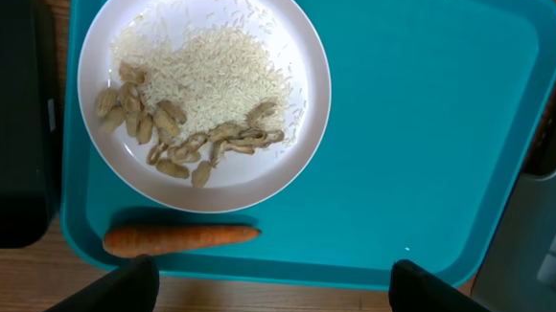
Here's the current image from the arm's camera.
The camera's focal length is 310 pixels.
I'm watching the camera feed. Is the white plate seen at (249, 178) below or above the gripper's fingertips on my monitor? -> above
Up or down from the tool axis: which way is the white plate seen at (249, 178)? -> down
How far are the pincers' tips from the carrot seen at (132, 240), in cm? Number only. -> 19.6
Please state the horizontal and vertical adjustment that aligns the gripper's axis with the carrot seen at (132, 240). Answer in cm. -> 11.5 to the left and 9.6 down
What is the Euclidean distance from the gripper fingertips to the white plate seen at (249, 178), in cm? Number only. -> 18.0
